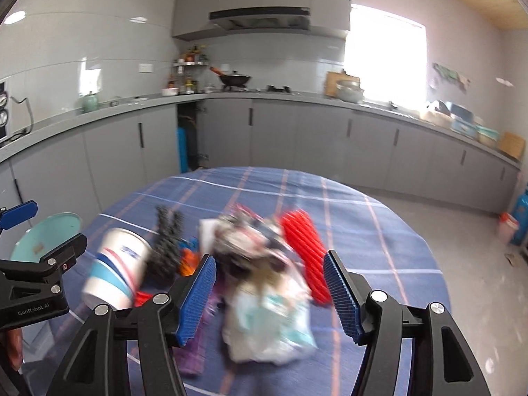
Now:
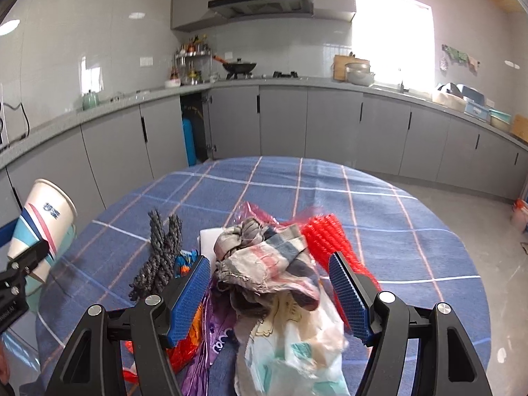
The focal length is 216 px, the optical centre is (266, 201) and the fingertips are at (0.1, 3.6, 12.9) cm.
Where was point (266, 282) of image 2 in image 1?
[252, 252]
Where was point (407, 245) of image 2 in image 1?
[373, 243]
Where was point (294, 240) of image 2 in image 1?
[274, 228]
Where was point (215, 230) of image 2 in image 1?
[213, 221]
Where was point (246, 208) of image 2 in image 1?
[237, 209]
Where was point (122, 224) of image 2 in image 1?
[128, 217]
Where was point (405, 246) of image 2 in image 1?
[372, 244]
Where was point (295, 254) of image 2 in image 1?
[274, 237]
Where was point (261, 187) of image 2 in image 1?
[250, 193]
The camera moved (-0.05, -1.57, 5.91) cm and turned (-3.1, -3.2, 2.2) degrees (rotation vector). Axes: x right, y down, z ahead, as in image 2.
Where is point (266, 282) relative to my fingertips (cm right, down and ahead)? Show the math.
Same point in image 1: (252, 252)
Lens distortion: small
With the camera's turn undone = (252, 252) rotated by (3.1, 3.2, -2.2) degrees = (266, 240)
Disparity in y = 240 - 282 = -42 px
Pixels from centre = 240 - 201 = 39 px
Depth = (focal length * move down - pixels from centre * move ahead) / disparity = (216 * (-1.57) - 39 * 5.91) / (-42) = (-339.12 - 230.49) / (-42) = -569.61 / (-42) = 13.6 cm
Right of the camera: about 0.0 cm
Down from the camera: about 5.3 cm
Offset = (right, down, depth) - fingertips = (0.0, 5.3, 13.6) - (0.1, 3.6, 12.9) = (-0.1, 1.7, 0.7) cm
Between the fingers? maybe
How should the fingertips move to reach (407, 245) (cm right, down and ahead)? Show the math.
Same point in image 1: (373, 243)
Lens distortion: too large to triangulate
Estimated depth: about 24.1 cm
Right of the camera: about 18.9 cm
Down from the camera: about 5.8 cm
Offset = (right, down, depth) - fingertips = (18.9, 5.8, 24.1) - (0.1, 3.6, 12.9) = (18.8, 2.2, 11.2) cm
Between the fingers? no
